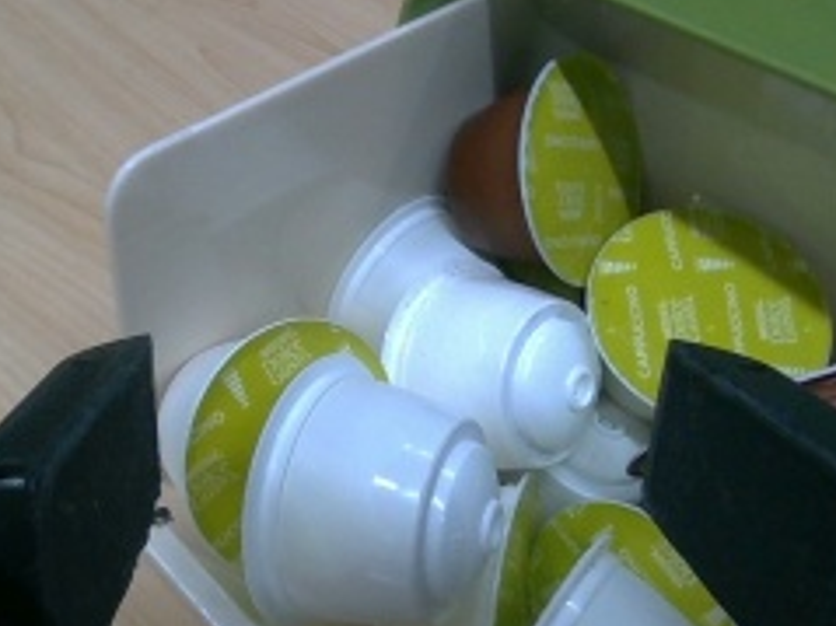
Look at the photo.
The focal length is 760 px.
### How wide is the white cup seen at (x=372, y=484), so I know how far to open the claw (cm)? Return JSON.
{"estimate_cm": 4.4}

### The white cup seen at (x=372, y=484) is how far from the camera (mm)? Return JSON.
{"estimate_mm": 125}

